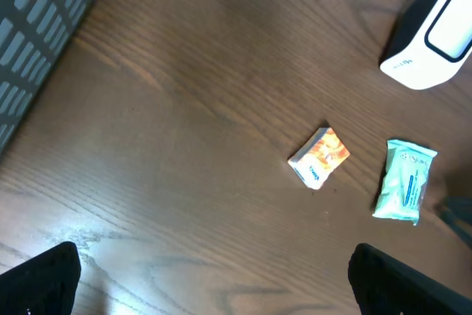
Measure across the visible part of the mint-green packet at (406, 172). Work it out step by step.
Actual size ~ 12.4 cm
Edge pixels: (397, 218), (413, 143)
Apparent size = sqrt((413 - 397)**2 + (218 - 143)**2) = 77 px
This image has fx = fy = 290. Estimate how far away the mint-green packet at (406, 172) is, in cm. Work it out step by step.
Depth = focal length * actual size / apparent size = 290 * 12.4 / 77 = 46.7 cm
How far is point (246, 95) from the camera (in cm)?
39.2
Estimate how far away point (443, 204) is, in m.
0.478
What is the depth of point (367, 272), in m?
0.084
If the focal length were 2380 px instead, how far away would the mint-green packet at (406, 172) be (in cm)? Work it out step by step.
Depth = focal length * actual size / apparent size = 2380 * 12.4 / 77 = 383.3 cm
